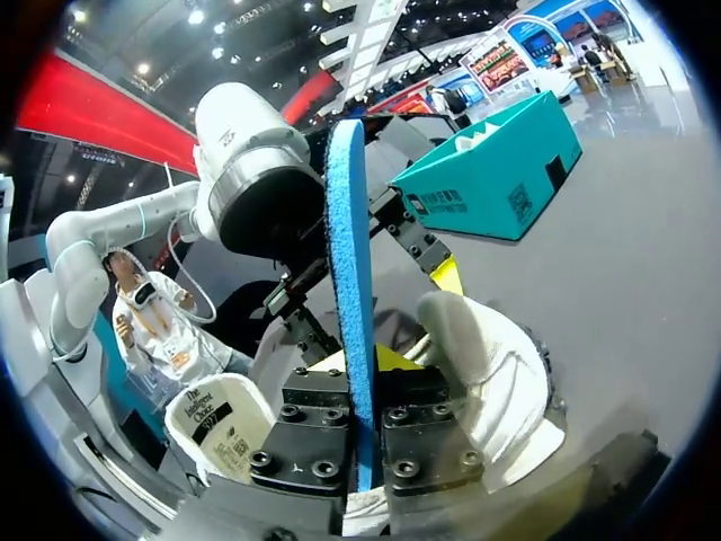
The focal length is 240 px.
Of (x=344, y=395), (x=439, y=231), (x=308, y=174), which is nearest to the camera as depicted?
(x=344, y=395)

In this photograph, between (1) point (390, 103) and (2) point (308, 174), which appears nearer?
(2) point (308, 174)

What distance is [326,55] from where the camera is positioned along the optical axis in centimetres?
435.6

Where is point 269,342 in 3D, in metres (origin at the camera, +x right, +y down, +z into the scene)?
(-0.302, 0.260, 0.680)

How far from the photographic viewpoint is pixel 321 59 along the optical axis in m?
4.371

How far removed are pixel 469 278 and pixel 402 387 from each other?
256 mm

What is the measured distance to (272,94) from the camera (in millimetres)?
4377

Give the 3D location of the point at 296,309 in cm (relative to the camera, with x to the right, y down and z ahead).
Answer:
(-5.3, 3.8, 17.5)

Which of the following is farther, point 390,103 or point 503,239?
point 390,103

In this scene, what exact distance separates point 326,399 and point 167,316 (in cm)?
120.4

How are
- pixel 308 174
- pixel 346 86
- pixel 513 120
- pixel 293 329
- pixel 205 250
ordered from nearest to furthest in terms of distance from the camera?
pixel 308 174 → pixel 293 329 → pixel 513 120 → pixel 205 250 → pixel 346 86

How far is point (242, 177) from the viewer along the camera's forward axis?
108 millimetres

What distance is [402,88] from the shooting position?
5335 millimetres

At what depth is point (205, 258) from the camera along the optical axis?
7.362 ft

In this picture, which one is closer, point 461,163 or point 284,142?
point 284,142

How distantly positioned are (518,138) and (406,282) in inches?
11.91

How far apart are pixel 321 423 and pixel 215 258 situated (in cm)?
275.2

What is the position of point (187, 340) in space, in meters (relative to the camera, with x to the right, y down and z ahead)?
(-0.824, 0.377, 0.834)

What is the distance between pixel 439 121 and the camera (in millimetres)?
2585

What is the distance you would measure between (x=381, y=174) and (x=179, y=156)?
5.105 metres

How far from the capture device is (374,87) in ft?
17.030

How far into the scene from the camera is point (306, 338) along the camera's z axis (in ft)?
0.545

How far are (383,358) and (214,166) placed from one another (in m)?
0.220
